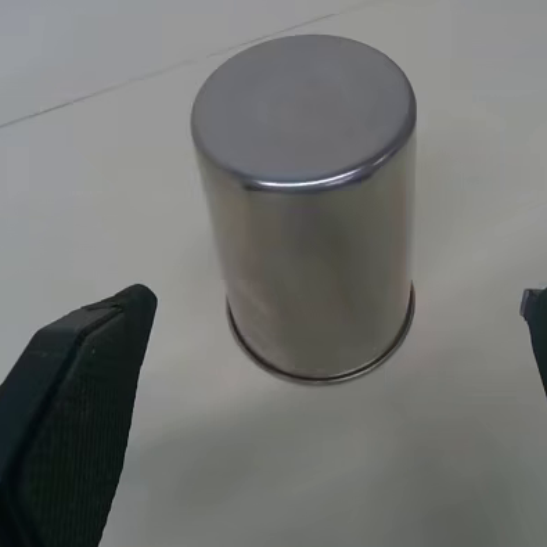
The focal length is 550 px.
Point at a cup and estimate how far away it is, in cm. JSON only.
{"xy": [308, 205], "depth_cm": 11.2}
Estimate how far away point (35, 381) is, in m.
0.065
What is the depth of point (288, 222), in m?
0.116
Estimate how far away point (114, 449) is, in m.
0.079
